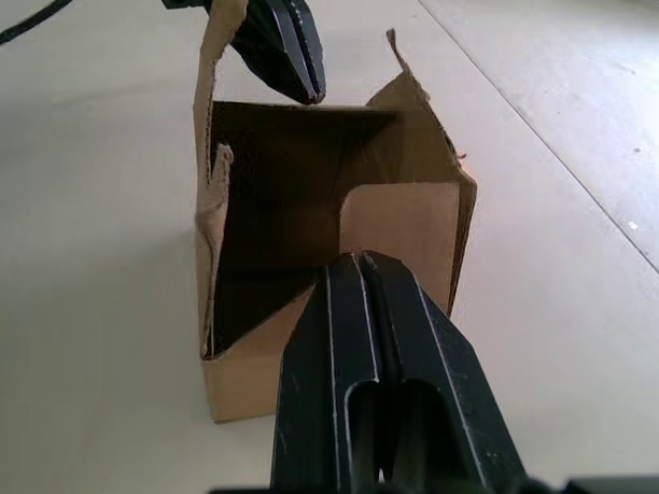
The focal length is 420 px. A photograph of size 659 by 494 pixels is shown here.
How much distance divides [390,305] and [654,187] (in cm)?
25.0

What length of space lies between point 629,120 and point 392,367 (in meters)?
0.306

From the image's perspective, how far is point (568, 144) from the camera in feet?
0.854

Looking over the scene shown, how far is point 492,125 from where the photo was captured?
26.4cm

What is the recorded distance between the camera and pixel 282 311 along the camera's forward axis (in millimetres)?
111

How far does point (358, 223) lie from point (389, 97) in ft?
0.236

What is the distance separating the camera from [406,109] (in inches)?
5.69

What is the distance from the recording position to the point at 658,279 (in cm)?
21.2

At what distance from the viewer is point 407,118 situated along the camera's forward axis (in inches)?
5.64

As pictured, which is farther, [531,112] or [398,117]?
[531,112]

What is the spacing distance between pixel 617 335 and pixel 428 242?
141 mm

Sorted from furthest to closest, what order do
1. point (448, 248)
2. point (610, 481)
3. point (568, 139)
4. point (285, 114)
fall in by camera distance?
point (568, 139) > point (285, 114) > point (448, 248) > point (610, 481)

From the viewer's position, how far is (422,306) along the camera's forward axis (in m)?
0.071

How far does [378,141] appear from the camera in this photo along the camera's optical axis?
0.529 ft

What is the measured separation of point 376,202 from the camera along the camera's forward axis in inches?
4.12

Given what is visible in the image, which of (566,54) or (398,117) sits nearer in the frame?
(398,117)

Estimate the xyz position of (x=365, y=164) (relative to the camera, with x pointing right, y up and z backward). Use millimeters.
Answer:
(14, 33, -168)

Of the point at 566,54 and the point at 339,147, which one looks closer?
the point at 339,147

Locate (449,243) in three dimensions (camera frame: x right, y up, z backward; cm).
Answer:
(3.1, 0.1, -10.9)

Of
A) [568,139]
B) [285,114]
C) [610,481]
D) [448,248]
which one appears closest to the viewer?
[610,481]

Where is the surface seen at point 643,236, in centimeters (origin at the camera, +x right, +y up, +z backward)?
(16.6, 0.6, -22.0)

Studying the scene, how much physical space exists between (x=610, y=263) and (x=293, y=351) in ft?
0.693

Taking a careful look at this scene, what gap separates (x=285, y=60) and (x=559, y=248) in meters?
0.164
